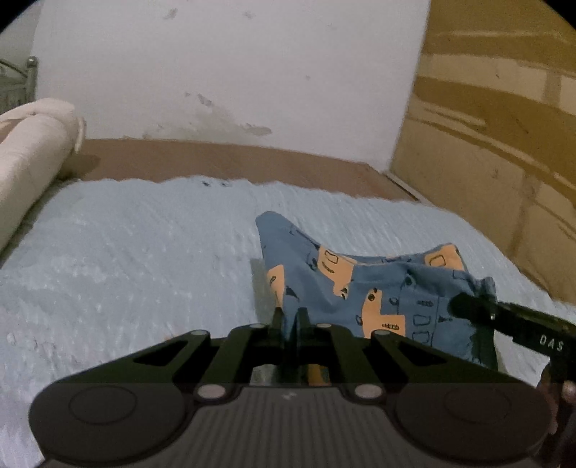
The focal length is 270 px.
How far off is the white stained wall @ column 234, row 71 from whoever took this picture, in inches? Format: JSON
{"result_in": 41.6}

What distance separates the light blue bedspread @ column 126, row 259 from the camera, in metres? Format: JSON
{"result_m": 0.335}

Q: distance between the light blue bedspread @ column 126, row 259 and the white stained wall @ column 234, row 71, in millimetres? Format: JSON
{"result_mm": 1131}

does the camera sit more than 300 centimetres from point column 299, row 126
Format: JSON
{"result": false}

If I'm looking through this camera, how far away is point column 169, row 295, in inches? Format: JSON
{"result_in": 11.6}

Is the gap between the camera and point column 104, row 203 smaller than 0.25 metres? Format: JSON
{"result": false}

